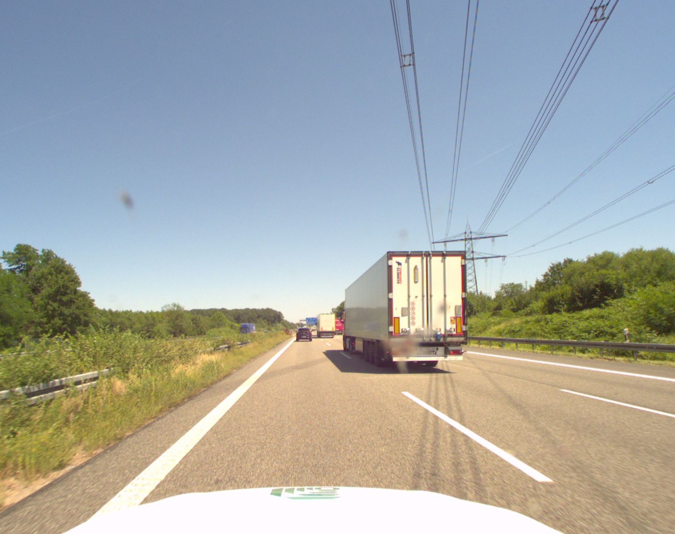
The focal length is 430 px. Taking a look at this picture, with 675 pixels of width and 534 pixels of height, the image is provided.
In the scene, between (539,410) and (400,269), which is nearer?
(539,410)

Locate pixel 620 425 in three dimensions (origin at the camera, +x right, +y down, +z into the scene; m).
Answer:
(4.25, 2.40, 6.63)

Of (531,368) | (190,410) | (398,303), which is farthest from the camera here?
(531,368)

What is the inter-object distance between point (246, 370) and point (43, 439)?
37.5 feet

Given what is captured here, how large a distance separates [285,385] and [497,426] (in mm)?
6360

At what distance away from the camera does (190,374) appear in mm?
10767

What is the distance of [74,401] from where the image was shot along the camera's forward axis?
19.6 ft

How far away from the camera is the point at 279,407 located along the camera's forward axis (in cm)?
805

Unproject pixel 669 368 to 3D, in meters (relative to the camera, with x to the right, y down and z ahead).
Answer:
(11.18, 3.48, 15.23)

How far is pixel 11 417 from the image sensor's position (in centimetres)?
498

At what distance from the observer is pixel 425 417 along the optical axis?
7.07m

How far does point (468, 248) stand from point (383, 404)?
22.4 ft

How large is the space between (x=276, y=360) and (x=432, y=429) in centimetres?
1564

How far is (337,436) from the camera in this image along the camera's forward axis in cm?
583

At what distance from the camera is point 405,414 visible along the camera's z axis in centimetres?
737

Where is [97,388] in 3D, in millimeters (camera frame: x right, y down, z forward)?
(-3988, 1967, 6533)

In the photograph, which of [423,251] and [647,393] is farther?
[423,251]

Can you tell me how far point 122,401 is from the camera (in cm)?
674

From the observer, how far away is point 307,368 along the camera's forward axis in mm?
16490

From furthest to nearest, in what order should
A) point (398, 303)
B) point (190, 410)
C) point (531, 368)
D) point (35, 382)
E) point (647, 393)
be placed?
point (531, 368)
point (398, 303)
point (647, 393)
point (190, 410)
point (35, 382)

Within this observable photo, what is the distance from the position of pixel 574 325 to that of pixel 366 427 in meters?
26.2

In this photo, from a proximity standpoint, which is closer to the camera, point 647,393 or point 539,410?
point 539,410

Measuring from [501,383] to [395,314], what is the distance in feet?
11.6
